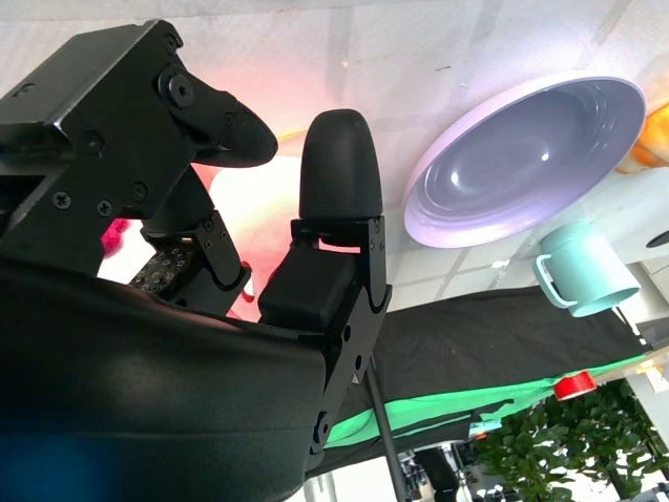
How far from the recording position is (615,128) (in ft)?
1.037

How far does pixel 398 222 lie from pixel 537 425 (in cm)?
412.5

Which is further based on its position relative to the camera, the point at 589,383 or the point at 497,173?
the point at 589,383

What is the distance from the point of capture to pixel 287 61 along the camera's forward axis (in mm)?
221

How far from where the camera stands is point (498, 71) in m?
0.267

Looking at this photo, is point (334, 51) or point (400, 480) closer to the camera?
point (334, 51)

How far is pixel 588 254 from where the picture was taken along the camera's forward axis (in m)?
0.459

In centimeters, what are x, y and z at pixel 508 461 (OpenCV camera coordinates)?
(157.8, 190.7, 368.9)

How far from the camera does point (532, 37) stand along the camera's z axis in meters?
0.251

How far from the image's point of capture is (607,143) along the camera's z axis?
33.1cm

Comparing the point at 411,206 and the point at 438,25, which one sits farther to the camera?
the point at 411,206

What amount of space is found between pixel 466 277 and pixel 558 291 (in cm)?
11.5

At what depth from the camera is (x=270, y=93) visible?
235 millimetres

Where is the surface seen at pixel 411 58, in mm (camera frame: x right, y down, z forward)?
(45, -113, 242)

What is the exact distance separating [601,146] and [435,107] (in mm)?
160

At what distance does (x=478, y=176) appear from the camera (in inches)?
14.02

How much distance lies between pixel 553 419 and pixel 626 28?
4.281m

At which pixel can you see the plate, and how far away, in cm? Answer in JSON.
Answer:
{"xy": [523, 157], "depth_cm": 34.9}
